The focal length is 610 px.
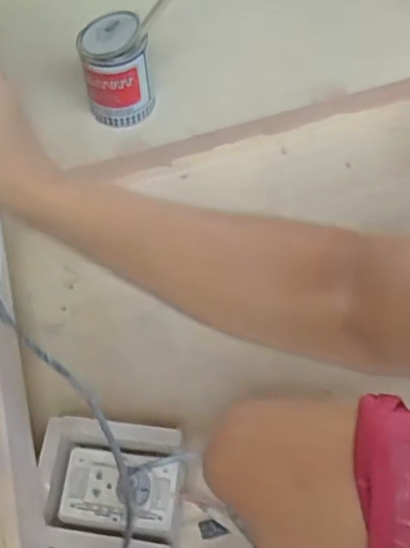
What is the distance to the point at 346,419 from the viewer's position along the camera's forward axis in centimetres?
56.6

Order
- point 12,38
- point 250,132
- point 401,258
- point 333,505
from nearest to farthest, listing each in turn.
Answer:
point 401,258, point 333,505, point 250,132, point 12,38

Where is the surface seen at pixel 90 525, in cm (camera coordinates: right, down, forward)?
(-12.0, 25.6, 65.0)

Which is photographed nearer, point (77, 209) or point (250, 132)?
point (77, 209)

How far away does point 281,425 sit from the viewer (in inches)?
22.32

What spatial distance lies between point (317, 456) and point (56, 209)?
1.044 feet

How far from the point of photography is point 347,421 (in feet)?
1.844

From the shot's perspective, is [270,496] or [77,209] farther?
[270,496]

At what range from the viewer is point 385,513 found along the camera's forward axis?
48.1cm

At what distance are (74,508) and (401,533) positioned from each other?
0.334 m

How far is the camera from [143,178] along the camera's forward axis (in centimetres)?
94.3

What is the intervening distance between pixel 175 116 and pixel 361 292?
2.436ft

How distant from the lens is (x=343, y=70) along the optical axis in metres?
1.034

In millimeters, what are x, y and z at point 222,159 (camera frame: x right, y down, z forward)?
(27, -184, 966)

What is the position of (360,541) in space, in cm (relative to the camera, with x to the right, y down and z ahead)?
(11.8, 20.4, 50.9)

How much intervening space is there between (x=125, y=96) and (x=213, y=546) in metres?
0.595

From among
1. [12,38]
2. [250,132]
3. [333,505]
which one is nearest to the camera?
[333,505]

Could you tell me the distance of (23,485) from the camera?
648mm

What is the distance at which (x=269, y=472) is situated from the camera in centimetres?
54.6

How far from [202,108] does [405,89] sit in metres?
0.330

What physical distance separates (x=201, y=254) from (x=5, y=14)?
101.8 centimetres

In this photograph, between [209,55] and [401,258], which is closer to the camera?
[401,258]

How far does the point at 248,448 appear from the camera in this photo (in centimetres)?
55.8
